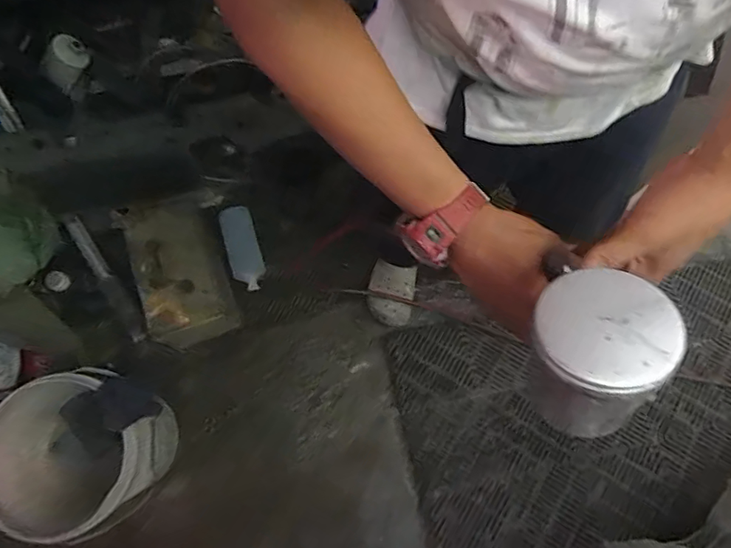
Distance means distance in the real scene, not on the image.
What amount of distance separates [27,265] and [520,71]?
36.79 inches

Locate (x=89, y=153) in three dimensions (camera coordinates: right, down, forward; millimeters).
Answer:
(-574, -250, 1028)

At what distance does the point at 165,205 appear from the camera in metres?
1.113

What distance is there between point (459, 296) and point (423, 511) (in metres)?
0.522

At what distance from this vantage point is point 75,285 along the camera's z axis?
104.7 cm

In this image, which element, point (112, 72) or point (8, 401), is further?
point (112, 72)

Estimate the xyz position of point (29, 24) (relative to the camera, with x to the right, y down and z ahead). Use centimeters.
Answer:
(-71.1, -53.0, 104.8)

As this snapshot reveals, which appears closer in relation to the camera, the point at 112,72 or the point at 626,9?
the point at 626,9

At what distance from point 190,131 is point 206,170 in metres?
0.096

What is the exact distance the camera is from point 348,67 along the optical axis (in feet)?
1.230

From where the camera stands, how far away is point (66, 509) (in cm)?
91.0

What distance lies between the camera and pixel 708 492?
3.769 ft

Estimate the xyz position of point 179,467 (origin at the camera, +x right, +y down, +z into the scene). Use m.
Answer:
(-0.416, 0.433, 1.108)

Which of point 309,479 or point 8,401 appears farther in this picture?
point 309,479

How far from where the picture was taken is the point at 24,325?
98.1cm

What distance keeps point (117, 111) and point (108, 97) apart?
1.85 inches

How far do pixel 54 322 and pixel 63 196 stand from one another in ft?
0.868

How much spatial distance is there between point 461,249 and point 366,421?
86.5cm

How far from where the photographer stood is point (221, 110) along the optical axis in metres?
1.204

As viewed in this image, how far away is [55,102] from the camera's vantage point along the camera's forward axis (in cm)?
104.7

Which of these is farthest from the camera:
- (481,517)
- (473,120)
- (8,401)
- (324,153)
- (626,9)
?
(324,153)

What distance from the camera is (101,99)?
110.6 cm

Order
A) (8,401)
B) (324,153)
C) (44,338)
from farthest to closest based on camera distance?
(324,153) > (44,338) > (8,401)
